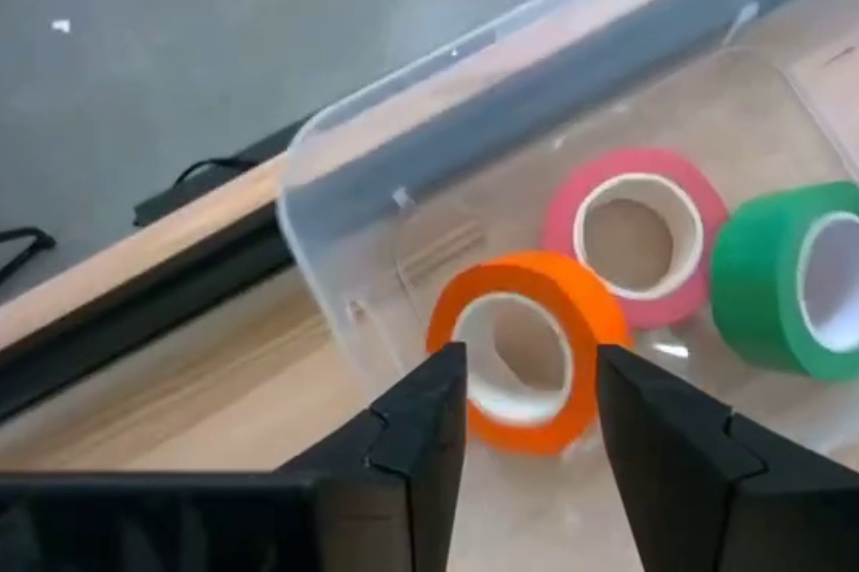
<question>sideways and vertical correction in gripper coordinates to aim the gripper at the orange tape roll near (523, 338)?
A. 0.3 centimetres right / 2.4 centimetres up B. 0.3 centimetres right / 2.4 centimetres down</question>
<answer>B</answer>
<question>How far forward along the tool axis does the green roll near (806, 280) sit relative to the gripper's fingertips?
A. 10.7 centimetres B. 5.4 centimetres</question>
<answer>B</answer>
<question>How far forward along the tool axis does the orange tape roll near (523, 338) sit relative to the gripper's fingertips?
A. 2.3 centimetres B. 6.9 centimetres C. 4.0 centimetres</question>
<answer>B</answer>
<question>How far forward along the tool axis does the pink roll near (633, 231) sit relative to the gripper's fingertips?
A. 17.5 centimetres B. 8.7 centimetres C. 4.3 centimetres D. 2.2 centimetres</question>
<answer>B</answer>
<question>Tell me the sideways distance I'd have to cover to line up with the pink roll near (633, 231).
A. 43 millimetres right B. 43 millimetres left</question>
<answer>A</answer>
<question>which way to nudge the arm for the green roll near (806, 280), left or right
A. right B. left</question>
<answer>A</answer>
